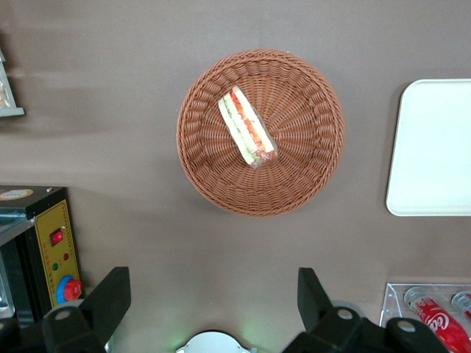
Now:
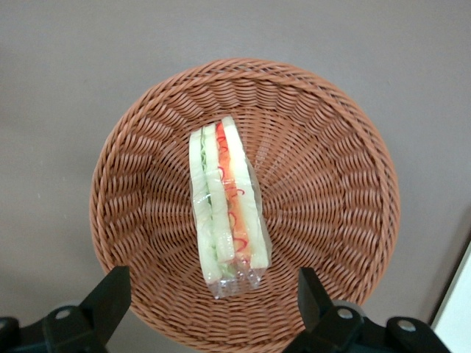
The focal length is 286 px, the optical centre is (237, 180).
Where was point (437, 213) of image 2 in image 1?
[374, 104]
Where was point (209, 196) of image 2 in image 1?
[237, 128]
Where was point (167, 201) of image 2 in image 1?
[215, 144]
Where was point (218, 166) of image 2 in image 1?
[238, 113]
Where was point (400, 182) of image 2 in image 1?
[345, 92]
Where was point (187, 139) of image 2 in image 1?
[216, 105]
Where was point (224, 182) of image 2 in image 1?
[243, 119]
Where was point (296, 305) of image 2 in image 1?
[303, 180]
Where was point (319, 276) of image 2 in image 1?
[312, 160]
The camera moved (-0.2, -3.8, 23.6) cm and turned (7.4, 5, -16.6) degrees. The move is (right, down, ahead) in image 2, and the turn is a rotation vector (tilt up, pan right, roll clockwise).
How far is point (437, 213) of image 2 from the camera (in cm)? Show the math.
In image 1: (374, 104)
Lens distortion: small
With the camera's turn undone = (374, 104) rotated by (-7.4, -5, 16.6) degrees = (353, 180)
Parallax in x = 353 − 437 = -84 px
Pixels from centre = 353 − 237 = 116 px
Depth = (focal length × move right − pixels from centre × move ahead) / parallax = (286 × (-0.2) − 116 × 23.6) / (-84) = (-57.2 − 2737.6) / (-84) = -2794.8 / (-84) = 33.3 cm
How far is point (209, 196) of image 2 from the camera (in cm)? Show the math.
In image 1: (237, 128)
Lens distortion: small
With the camera's turn undone = (237, 128) rotated by (-7.4, -5, 16.6) degrees = (222, 164)
Parallax in y = 164 − 196 = -32 px
Pixels from centre = 164 − 180 = -16 px
Depth = (focal length × move down − pixels from centre × move ahead) / parallax = (286 × (-3.8) − (-16) × 23.6) / (-32) = (-1086.8 − (-377.6)) / (-32) = -709.2 / (-32) = 22.2 cm
